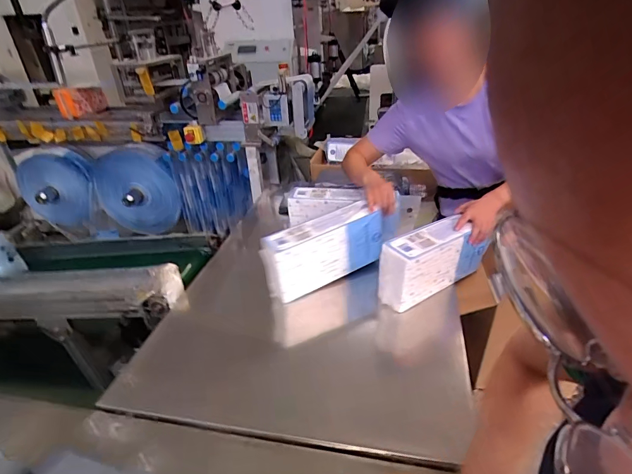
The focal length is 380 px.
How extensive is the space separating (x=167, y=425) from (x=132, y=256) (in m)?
0.636

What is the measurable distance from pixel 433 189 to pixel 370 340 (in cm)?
80.7

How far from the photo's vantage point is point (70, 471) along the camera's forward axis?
0.616 m

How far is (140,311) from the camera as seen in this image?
3.274 ft

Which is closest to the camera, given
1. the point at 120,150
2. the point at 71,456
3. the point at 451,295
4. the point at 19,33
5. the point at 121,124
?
the point at 71,456

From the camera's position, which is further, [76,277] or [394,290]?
[76,277]

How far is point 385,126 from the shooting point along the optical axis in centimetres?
111.1

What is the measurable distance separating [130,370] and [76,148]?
1.284m

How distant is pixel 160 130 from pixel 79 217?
0.666m

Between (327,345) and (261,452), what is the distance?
1.005 feet

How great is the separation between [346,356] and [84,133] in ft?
4.327

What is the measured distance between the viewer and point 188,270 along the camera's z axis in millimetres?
1054

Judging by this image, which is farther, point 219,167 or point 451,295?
point 219,167

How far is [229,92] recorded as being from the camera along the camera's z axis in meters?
1.663

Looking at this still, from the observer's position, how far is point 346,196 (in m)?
1.115

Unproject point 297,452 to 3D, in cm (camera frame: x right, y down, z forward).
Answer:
(-3.2, 37.6, 66.3)

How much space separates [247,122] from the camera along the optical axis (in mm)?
1576

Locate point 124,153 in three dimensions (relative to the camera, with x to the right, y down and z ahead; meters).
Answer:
(-0.807, -0.353, 1.651)

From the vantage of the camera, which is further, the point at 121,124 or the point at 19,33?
the point at 19,33

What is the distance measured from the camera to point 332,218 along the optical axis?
97.6 centimetres

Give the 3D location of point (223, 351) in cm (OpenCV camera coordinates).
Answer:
(-25.2, 31.5, 105.4)

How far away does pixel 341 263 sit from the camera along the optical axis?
100.6 centimetres

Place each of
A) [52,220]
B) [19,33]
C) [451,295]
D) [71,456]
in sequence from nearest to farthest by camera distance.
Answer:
[71,456] < [451,295] < [52,220] < [19,33]
